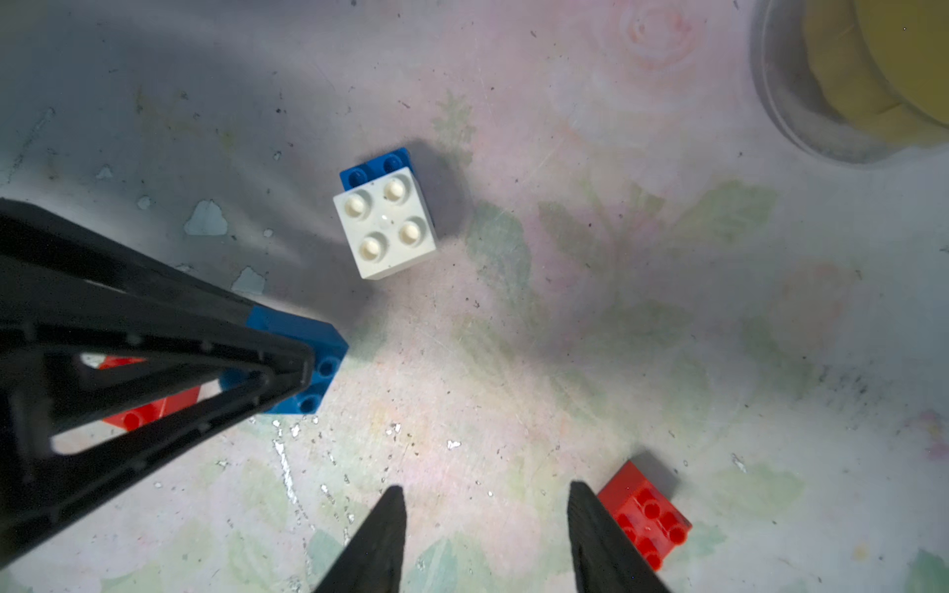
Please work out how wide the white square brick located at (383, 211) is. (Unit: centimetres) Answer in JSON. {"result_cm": 3.4}
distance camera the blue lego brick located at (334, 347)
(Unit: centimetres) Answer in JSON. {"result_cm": 13.2}
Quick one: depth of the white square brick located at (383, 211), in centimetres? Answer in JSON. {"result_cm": 13.1}
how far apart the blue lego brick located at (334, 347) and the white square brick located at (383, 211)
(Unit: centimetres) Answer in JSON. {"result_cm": 5.4}
